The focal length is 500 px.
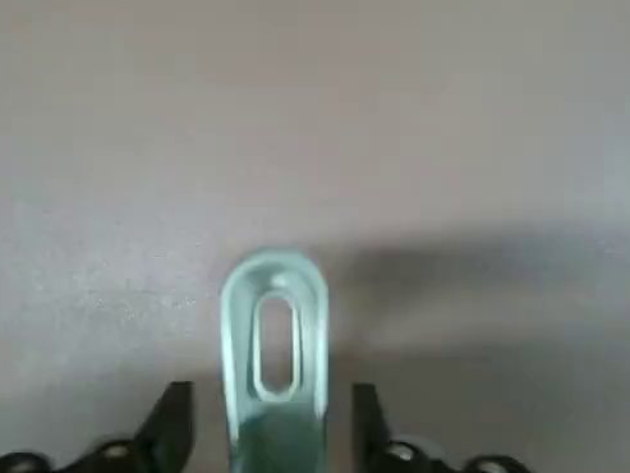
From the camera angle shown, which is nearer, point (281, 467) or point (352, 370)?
point (281, 467)

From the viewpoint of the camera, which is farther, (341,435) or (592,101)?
(592,101)

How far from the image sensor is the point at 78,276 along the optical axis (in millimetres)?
230

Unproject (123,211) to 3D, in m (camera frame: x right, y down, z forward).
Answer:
(-0.092, -0.012, 0.234)

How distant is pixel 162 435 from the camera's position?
115 mm

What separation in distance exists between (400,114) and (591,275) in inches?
4.72

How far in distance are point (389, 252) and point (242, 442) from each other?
0.388 feet

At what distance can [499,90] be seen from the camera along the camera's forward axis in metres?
0.25

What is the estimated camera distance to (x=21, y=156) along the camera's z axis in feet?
0.77

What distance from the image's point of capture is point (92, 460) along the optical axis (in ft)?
0.33

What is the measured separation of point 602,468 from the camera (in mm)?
231

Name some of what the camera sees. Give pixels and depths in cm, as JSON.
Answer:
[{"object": "dustpan", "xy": [279, 422], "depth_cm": 14.9}]

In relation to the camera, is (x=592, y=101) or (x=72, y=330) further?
(x=592, y=101)

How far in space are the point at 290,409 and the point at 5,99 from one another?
0.21 metres

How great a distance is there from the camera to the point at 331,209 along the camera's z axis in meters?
0.24

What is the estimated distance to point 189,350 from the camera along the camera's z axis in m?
0.23

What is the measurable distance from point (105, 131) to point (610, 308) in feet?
0.84

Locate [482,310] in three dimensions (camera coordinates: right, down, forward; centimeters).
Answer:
(7.9, 3.5, 23.6)
